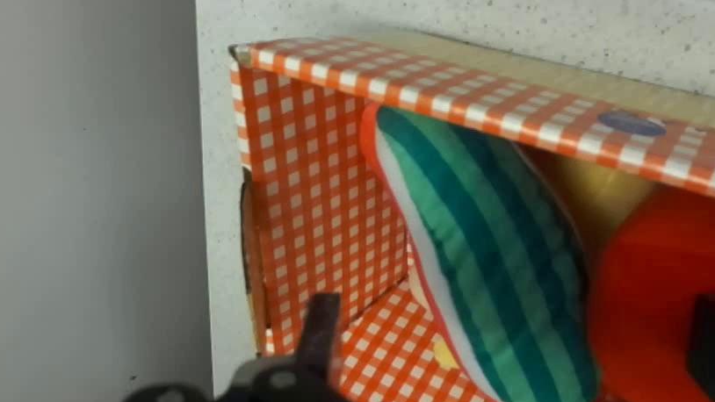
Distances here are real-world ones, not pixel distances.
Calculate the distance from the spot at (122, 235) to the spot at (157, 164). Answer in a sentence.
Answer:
The spot at (157, 164) lies at a distance from the spot at (122, 235) of about 0.060 metres.
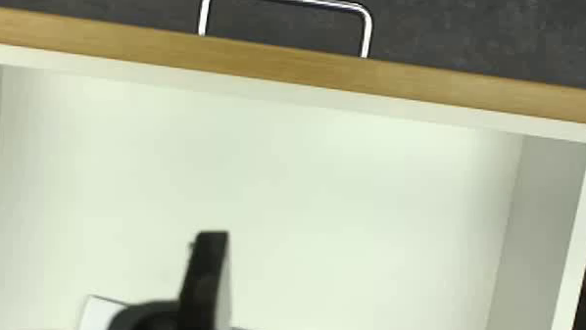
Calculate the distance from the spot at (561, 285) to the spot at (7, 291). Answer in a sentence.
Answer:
The spot at (7, 291) lies at a distance from the spot at (561, 285) of about 0.375 metres.
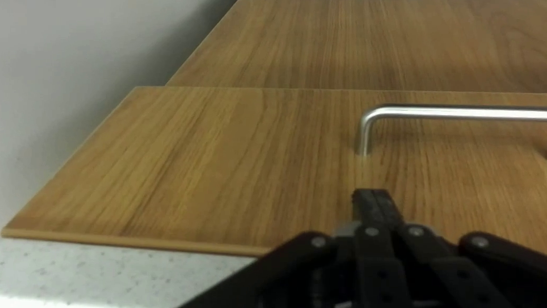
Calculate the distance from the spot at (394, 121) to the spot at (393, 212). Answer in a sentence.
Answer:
The spot at (393, 212) lies at a distance from the spot at (394, 121) of about 0.108 metres.
